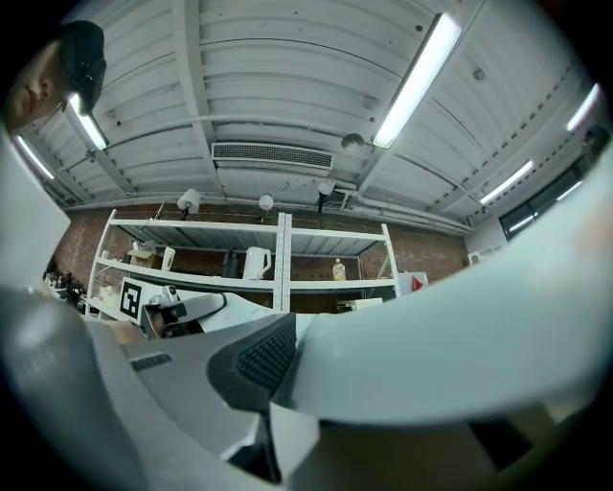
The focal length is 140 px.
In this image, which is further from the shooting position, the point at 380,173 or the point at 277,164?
the point at 380,173

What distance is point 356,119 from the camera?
3.732 feet

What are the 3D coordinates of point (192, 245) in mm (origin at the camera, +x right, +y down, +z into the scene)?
(-1321, 29, 1424)

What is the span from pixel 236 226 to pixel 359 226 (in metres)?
1.71

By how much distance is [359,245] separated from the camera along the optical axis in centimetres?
145.9

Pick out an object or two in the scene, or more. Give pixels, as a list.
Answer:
- cloth [460, 335]

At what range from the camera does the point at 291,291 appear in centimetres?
148.0

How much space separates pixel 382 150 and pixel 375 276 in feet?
5.12

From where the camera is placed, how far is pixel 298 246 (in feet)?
4.91

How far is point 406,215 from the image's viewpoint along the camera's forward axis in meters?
2.03

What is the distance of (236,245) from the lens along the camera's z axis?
141.8 centimetres

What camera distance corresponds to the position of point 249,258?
3.390 ft

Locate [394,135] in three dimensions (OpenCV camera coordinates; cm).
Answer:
(73.0, -89.1, 91.6)

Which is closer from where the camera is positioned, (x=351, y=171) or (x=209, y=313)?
(x=209, y=313)

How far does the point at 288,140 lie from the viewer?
1.39m

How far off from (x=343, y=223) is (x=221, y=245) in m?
1.60

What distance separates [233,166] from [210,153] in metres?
0.30

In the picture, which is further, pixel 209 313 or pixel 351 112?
pixel 351 112
